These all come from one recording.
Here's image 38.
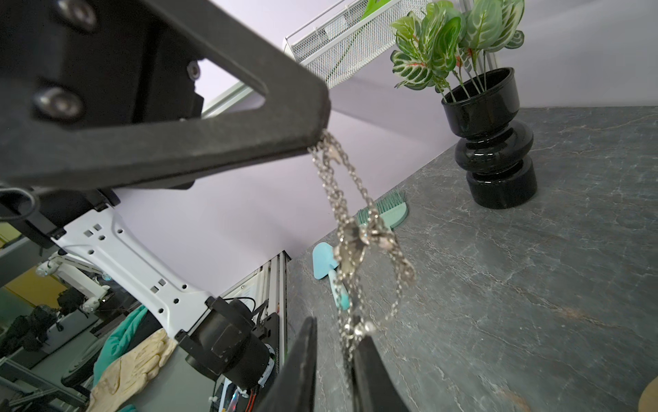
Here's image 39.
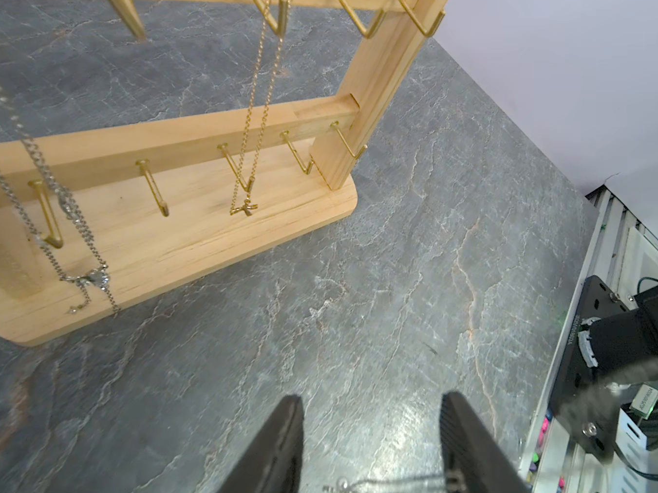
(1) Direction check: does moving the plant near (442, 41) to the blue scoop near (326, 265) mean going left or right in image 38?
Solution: left
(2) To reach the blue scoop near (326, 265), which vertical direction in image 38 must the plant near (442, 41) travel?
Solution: down
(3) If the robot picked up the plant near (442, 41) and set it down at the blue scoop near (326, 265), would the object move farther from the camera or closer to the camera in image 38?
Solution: farther
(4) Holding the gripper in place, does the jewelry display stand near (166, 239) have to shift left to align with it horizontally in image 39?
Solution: no
